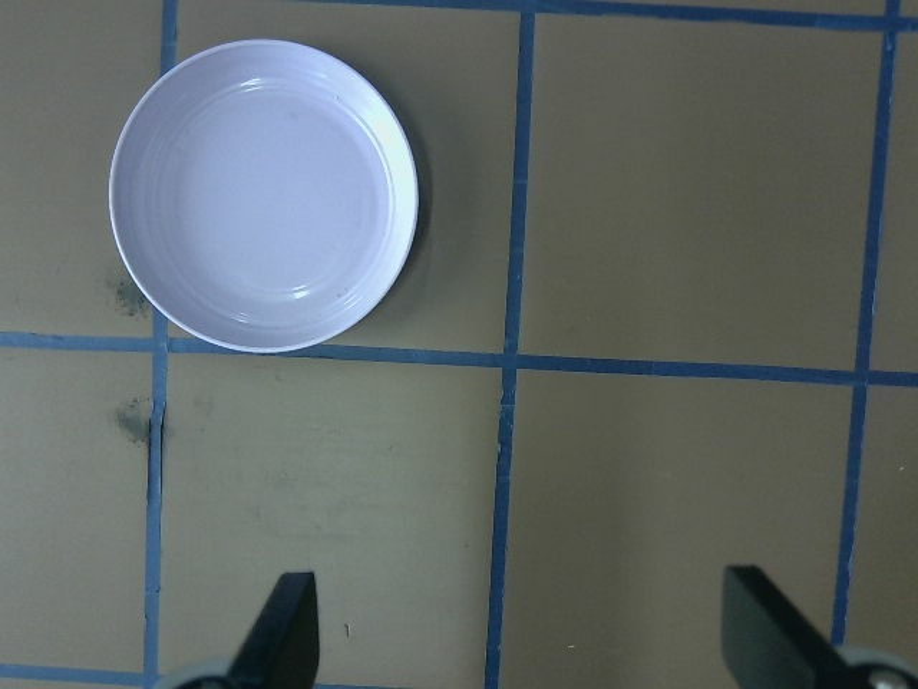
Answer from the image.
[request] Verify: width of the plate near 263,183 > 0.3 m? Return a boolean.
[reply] false
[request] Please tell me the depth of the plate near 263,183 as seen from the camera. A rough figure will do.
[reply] 45 cm
